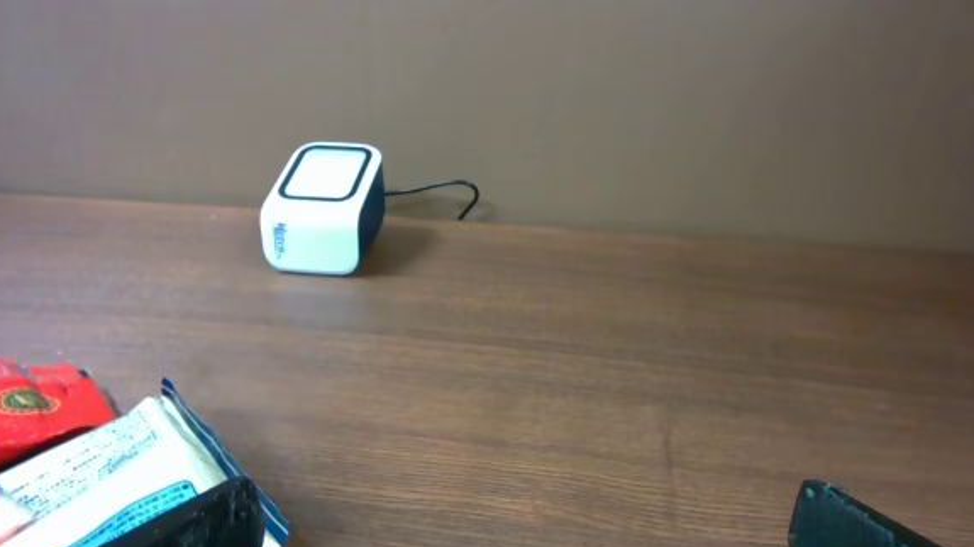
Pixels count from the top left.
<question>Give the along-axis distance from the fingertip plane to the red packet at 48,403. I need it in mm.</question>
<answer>About 180 mm, forward only.</answer>
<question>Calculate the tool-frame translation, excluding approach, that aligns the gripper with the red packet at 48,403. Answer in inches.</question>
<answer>Go 10.6 in to the left and 4.2 in down.</answer>
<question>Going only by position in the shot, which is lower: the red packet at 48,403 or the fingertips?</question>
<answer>In the shot, the fingertips appear lower than the red packet at 48,403.</answer>
